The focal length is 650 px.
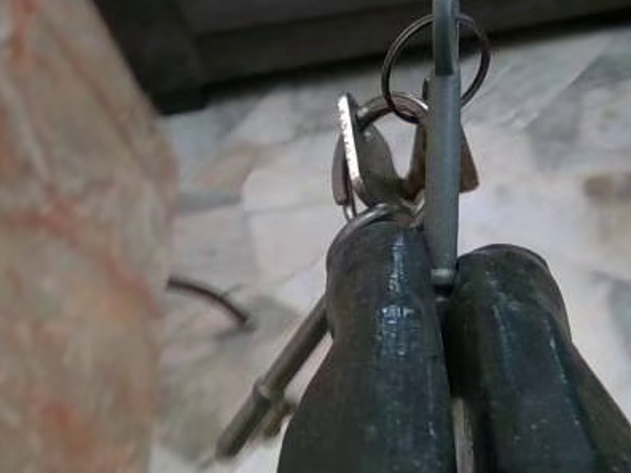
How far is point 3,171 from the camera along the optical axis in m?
0.626

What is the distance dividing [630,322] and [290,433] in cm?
102.1

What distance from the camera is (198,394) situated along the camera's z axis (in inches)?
41.64

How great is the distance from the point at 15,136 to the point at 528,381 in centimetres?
67.8

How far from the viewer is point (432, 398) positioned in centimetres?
6.2

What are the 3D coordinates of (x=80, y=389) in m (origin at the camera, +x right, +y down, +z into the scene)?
(-0.221, 0.146, 0.650)

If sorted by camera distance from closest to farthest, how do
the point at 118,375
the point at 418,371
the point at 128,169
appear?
the point at 418,371
the point at 118,375
the point at 128,169

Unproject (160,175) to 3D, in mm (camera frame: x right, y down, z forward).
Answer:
(-228, -89, 1008)

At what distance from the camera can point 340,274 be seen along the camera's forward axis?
0.090m

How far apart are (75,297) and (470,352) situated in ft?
2.186

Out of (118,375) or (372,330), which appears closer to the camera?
(372,330)

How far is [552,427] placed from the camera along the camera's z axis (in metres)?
0.058

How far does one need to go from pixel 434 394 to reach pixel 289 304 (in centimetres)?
109.2

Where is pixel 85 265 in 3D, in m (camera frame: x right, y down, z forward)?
(-0.240, 0.031, 0.719)

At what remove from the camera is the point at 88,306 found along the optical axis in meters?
0.704

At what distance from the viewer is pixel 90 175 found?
78.7 centimetres

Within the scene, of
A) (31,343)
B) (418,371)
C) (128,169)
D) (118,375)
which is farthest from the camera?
(128,169)

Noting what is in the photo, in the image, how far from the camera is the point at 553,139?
129.6 cm

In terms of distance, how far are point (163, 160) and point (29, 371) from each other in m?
0.507

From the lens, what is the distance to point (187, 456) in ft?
3.230

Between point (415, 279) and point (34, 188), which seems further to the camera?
point (34, 188)

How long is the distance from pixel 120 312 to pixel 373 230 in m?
0.715
